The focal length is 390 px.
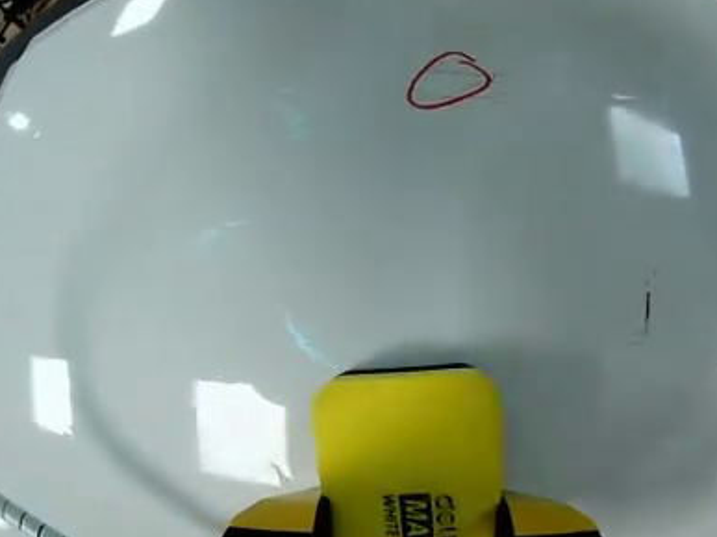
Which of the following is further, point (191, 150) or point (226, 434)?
point (191, 150)

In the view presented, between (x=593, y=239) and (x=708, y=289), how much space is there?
0.057 meters

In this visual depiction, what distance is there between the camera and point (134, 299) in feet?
0.460

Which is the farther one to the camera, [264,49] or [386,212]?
[264,49]

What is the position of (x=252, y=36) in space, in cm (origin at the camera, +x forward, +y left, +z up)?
(15.7, 5.3, 11.1)

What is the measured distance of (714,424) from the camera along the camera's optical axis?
9.5cm

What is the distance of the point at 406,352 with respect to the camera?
0.120m

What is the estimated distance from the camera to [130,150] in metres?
0.155

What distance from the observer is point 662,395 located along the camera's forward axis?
4.04 inches

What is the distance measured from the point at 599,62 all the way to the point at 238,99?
0.155m

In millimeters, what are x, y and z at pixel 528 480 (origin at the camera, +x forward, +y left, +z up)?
(106, -55, -69)

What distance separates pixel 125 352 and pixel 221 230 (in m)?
0.064

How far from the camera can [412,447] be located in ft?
0.284

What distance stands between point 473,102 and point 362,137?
4.3cm

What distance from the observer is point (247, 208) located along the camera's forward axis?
13.8 centimetres

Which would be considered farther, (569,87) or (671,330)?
(569,87)

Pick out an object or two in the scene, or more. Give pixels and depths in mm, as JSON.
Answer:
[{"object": "eraser", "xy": [410, 513], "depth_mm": 82}]

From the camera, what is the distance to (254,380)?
126 mm
